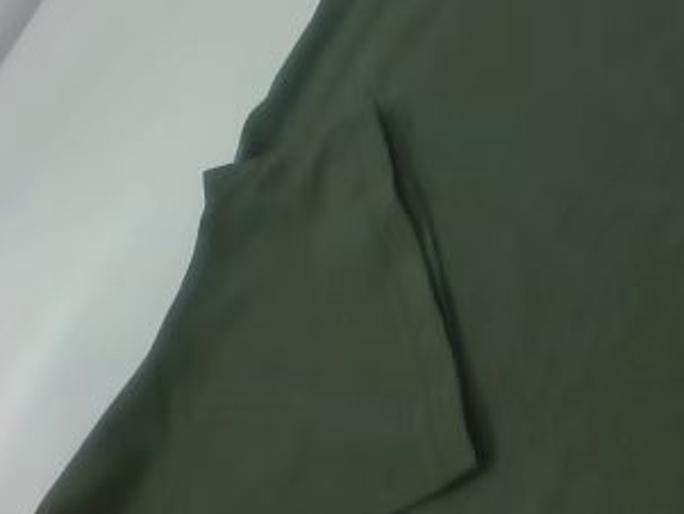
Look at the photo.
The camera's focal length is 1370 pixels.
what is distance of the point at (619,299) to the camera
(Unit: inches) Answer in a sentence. Along the camera's viewing axis, the point at (619,299) is 16.4 in out.
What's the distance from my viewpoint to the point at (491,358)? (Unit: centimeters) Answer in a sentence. The estimated depth of the point at (491,358) from the camera is 44.0 cm.
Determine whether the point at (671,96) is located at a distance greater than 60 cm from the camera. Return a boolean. False
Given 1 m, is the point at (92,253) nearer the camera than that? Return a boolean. True
